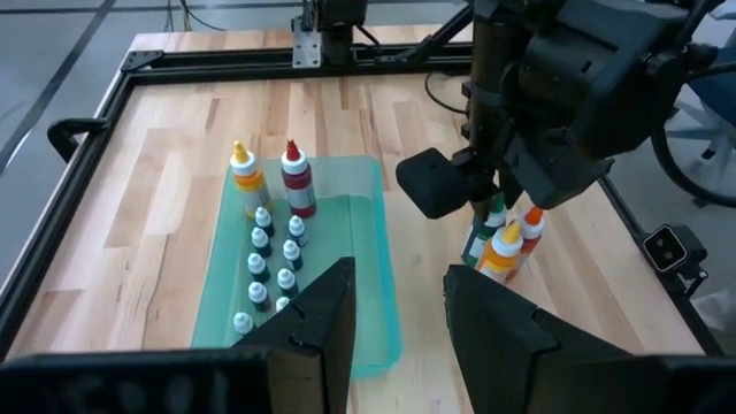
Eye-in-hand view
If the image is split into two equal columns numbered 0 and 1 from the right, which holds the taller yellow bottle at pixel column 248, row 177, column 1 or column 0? Column 1.
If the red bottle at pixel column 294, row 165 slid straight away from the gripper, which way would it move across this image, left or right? Left.
